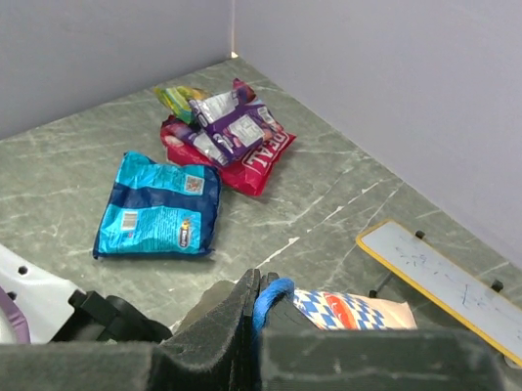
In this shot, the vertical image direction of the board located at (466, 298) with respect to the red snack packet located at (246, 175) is down.
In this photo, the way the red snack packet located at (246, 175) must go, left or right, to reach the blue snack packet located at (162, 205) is left.
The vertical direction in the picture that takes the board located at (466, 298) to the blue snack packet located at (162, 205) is up.
